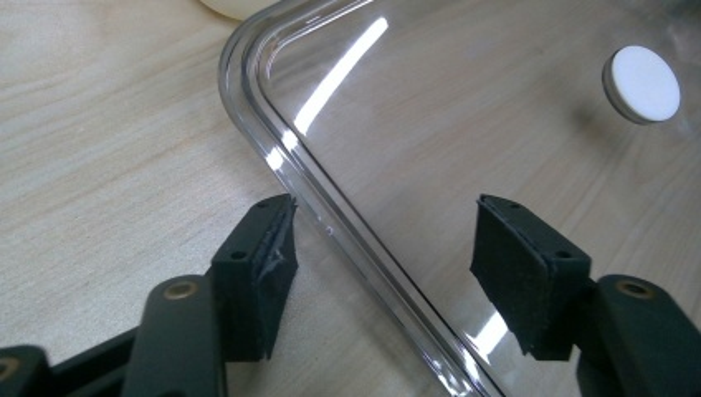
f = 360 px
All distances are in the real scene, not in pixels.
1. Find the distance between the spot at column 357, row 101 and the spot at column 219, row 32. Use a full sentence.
The 3D distance between the spot at column 357, row 101 and the spot at column 219, row 32 comes to 0.060 m.
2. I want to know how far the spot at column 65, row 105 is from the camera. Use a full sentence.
From where the picture was taken, the spot at column 65, row 105 is about 0.111 m away.
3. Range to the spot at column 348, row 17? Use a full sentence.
Relative to the camera, the spot at column 348, row 17 sits at a depth of 0.161 m.
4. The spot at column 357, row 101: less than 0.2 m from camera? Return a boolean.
True
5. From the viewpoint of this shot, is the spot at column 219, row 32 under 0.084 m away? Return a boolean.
False
